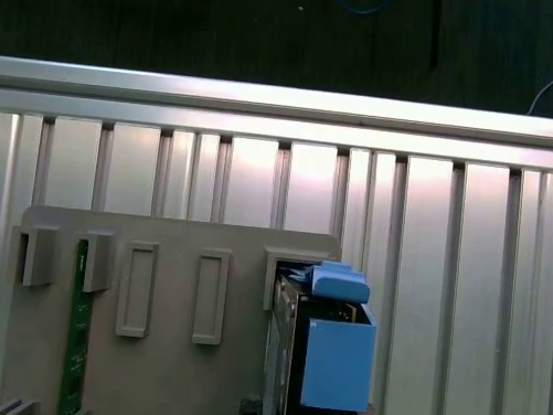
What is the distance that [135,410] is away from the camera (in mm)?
267

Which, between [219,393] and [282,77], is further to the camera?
[282,77]

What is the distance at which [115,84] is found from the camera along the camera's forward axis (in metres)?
0.29

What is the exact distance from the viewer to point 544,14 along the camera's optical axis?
3.865 ft

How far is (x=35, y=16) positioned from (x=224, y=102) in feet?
3.66

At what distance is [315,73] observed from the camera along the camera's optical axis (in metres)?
1.14

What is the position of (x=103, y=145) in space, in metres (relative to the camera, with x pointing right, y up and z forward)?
(-0.116, 0.042, 0.295)

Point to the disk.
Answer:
(335, 359)

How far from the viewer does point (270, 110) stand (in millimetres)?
298

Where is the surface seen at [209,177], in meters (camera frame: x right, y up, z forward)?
(-0.044, 0.020, 0.291)

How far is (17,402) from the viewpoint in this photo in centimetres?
26.4

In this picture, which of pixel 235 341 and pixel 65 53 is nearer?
pixel 235 341

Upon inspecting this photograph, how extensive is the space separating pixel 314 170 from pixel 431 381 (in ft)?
0.53

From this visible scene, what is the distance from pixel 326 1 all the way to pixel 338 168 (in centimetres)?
101.0

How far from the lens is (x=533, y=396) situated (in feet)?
0.93

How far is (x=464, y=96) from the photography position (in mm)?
1145

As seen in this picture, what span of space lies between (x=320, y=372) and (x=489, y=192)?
0.23 metres

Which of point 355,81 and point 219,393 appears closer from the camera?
point 219,393
